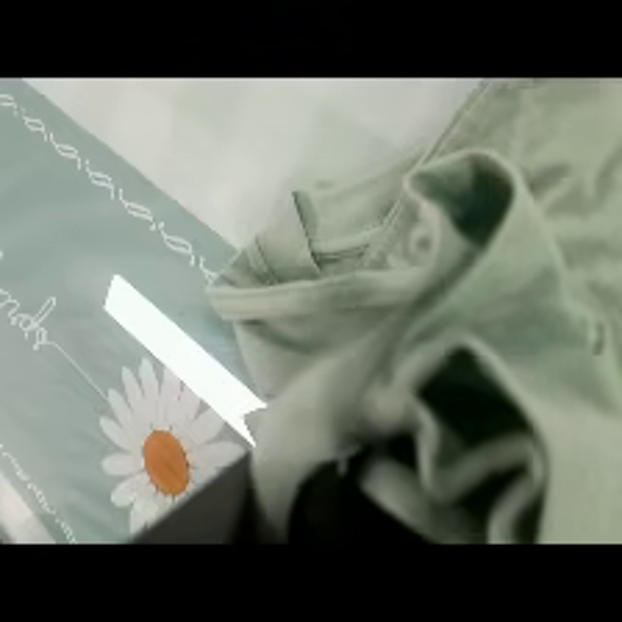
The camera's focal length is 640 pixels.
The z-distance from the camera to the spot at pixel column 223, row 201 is thirty-five centimetres.
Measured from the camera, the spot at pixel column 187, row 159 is thirty-six centimetres away.
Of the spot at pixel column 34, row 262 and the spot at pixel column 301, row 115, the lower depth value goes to the spot at pixel column 301, row 115.
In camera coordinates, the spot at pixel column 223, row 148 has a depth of thirty-five centimetres.
